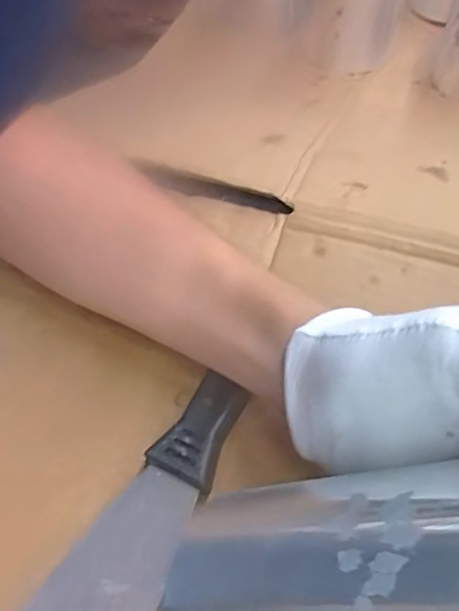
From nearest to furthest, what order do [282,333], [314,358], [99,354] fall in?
[314,358] → [282,333] → [99,354]

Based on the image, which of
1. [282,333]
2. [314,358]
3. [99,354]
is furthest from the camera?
[99,354]

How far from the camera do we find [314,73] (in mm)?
513

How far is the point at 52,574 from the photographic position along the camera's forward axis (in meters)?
0.223

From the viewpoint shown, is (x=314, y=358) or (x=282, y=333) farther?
(x=282, y=333)

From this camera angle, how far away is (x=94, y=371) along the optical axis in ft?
0.901

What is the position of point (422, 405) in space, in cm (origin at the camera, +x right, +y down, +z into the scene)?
(5.5, 2.8, 15.4)

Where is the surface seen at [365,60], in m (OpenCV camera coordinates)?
(0.125, -0.225, 0.490)

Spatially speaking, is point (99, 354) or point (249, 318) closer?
point (249, 318)

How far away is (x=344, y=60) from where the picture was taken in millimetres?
485

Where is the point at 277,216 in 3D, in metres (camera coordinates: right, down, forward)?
(0.028, -0.053, 0.318)

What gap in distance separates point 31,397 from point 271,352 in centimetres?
12.9

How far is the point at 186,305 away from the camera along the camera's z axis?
230 millimetres

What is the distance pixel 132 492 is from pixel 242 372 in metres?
0.072

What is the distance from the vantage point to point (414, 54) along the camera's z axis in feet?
1.631

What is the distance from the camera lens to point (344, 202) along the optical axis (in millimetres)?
314

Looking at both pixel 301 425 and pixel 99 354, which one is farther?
pixel 99 354

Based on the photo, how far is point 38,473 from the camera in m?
0.249

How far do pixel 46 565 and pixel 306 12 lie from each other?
1.625ft

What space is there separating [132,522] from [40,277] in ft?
0.434

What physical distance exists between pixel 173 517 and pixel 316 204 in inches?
7.31

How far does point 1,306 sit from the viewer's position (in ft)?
0.998

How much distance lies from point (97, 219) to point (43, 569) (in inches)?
5.81
